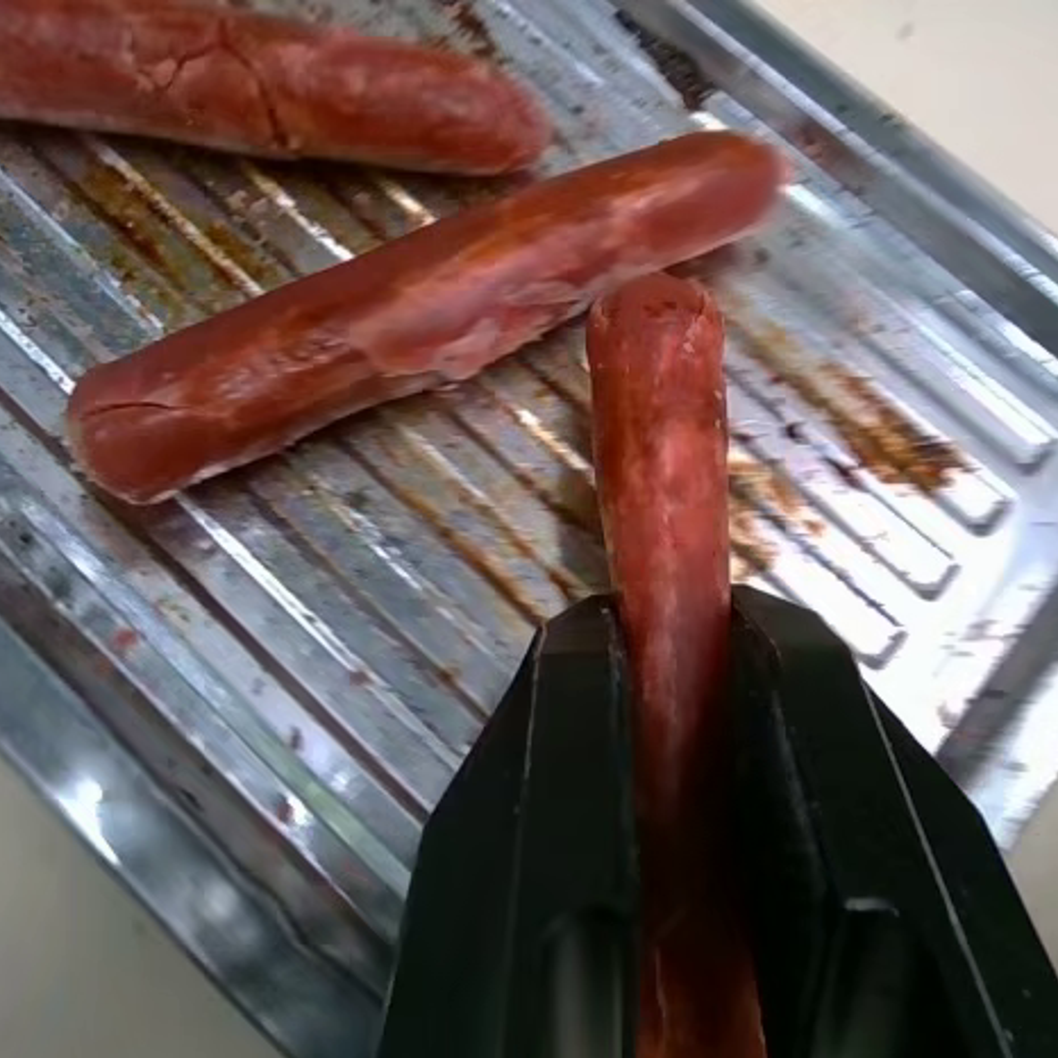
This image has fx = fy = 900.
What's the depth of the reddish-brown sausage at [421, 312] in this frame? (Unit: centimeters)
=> 11.1
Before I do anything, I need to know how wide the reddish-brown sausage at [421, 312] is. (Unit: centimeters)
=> 1.9
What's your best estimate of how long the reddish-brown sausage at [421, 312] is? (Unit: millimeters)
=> 101
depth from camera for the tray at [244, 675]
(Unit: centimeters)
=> 10.6
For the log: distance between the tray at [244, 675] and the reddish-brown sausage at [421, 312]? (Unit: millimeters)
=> 49
